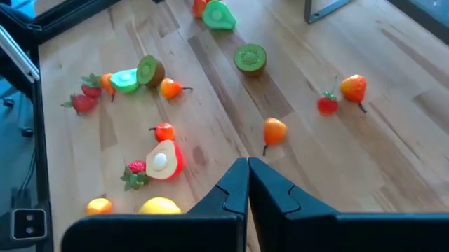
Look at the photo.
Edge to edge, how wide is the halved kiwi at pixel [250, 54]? approx. 1.9 inches
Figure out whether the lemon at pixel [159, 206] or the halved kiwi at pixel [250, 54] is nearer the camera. the lemon
